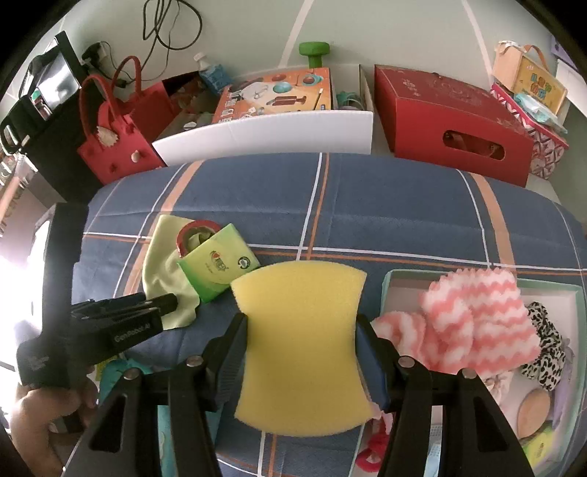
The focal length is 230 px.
**What's the as-the-crow-flies distance from the red carton at (451, 121) to the yellow sponge at (299, 345)? (in mm) No need to be exact. Use a full sentence.**
The direct distance between the red carton at (451, 121) and the yellow sponge at (299, 345) works out to 408 millimeters.

**Need depth of the yellow sponge at (299, 345) from the camera. (in mm) No need to be exact. Use a full sentence.**
Along the camera's viewing axis, the yellow sponge at (299, 345) is 104 millimeters out.

**How far off is the red carton at (451, 121) from whoever took this picture? (in mm) No need to be exact. Use a full sentence.**
The distance from the camera to the red carton at (451, 121) is 262 millimeters.

**What's the z-distance of the pink-and-white fluffy cloth at (473, 319) from the camera? (in mm) No need to be exact. Use a full sentence.**
Relative to the camera, the pink-and-white fluffy cloth at (473, 319) sits at a depth of 115 millimeters.

**Does the point at (365, 110) lie beyond 800 millimeters of the camera?**
no

